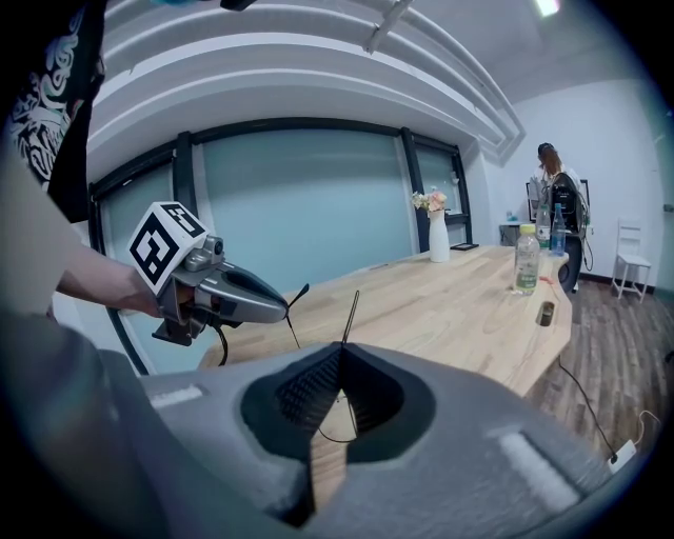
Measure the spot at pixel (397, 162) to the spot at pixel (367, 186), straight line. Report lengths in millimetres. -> 410 mm
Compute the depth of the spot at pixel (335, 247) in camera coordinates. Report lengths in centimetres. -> 111.1 cm
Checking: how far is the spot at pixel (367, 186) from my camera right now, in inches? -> 43.7 in
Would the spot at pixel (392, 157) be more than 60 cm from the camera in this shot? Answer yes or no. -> yes
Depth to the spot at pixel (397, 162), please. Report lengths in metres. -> 1.169 m
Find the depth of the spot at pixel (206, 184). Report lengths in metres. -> 0.712 m
